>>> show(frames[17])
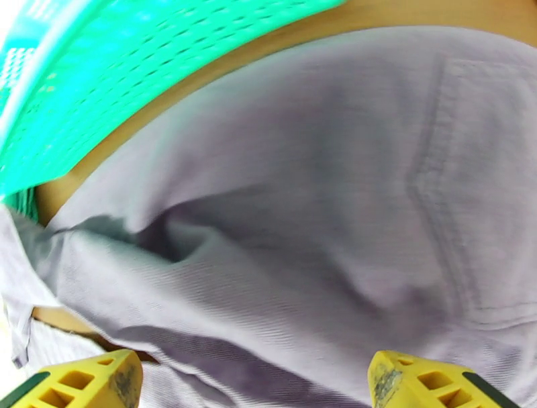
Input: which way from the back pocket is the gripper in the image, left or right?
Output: left
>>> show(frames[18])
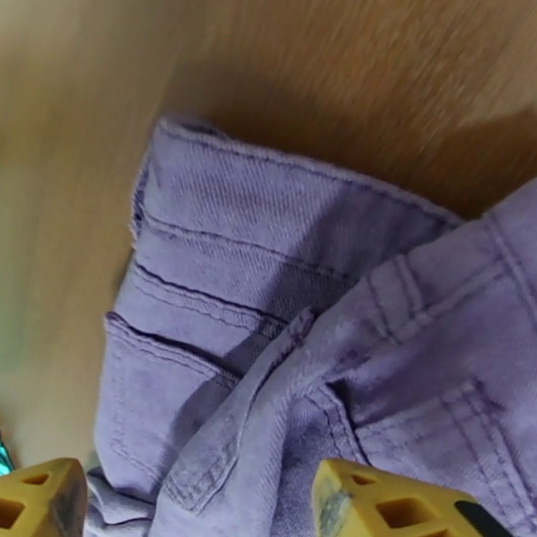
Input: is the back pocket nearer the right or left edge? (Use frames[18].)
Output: left
